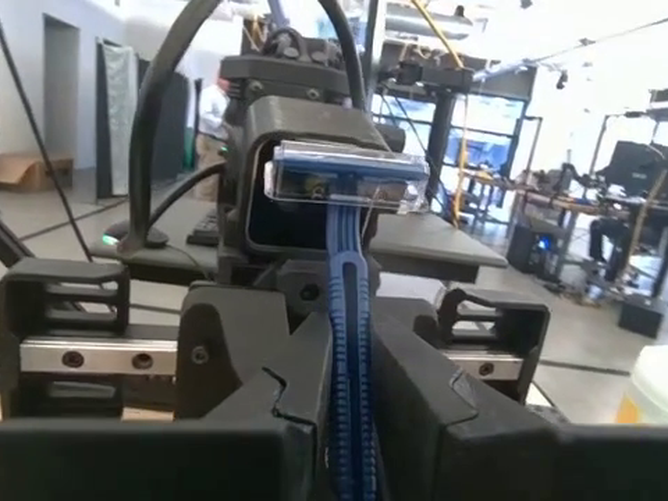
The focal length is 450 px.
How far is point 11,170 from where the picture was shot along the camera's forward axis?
4.400 m

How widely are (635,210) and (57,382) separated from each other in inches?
181.27

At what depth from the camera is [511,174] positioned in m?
5.052

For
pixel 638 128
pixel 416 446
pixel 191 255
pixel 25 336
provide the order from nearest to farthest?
pixel 416 446 → pixel 25 336 → pixel 191 255 → pixel 638 128

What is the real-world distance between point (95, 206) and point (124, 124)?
1119 millimetres

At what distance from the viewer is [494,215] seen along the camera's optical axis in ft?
16.348

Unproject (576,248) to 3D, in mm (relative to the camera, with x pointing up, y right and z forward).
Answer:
(20, 2422, 4606)

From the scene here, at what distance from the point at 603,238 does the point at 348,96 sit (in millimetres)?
4786

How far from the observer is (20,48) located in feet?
14.012

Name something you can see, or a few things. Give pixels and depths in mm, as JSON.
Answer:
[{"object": "handle", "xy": [347, 397], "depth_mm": 95}, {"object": "blue razor", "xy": [345, 291], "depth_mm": 102}]

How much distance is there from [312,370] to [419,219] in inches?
44.18

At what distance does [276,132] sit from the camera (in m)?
0.127

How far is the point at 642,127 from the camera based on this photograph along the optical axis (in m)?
4.655

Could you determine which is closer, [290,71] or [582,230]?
[290,71]

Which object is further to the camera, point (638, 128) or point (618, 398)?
point (638, 128)

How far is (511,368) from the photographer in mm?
170

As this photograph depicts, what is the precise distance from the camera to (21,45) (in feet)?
14.031

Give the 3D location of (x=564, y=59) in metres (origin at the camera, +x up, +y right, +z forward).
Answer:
(2.022, 2.428, 4.862)
